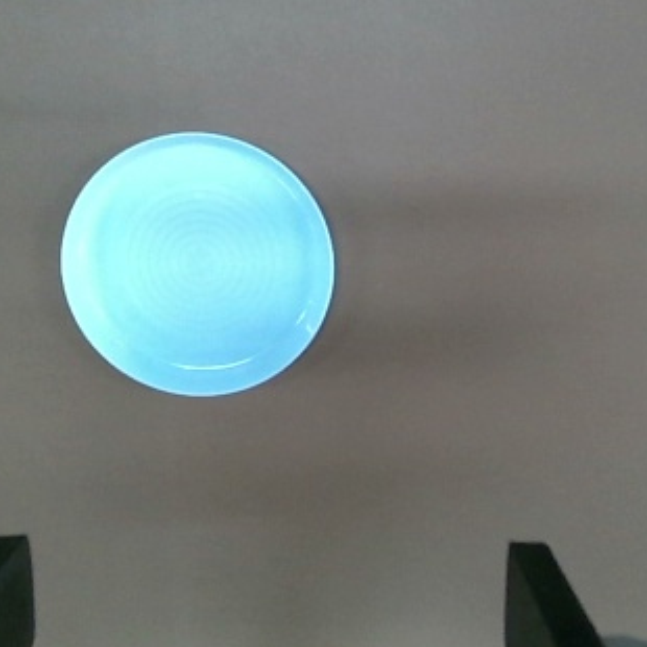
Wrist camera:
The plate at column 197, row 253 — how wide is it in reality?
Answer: The plate at column 197, row 253: about 18.7 cm.
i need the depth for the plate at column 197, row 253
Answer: 56.3 cm from the camera.
